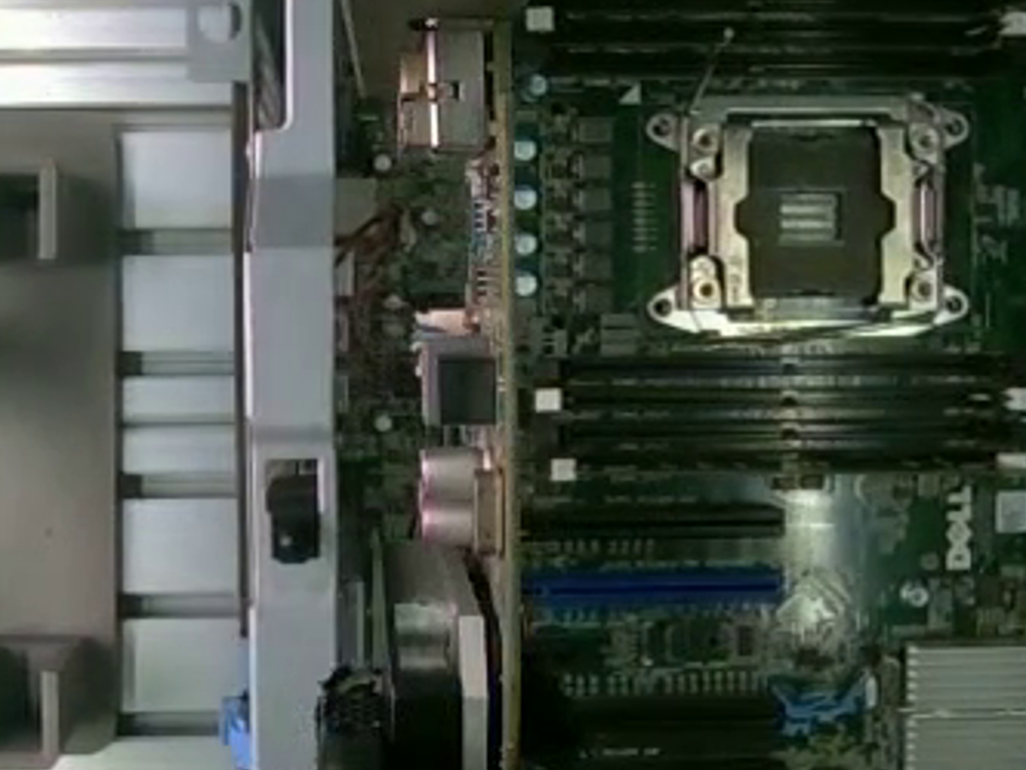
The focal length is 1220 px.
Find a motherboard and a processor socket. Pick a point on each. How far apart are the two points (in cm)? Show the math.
Motherboard: at (811, 321), depth ≈ 38.0 cm
Processor socket: at (811, 195), depth ≈ 37.8 cm
Gap in the image plane ≈ 3.9 cm
Depth gap = 38.0 - 37.8 = 0.2 cm
Total distance = √(gap in the image plane² + depth gap²) = √(3.9² + 0.2²) = 3.9 cm
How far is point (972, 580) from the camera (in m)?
0.39
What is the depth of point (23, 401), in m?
0.39
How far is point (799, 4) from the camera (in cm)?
37.6
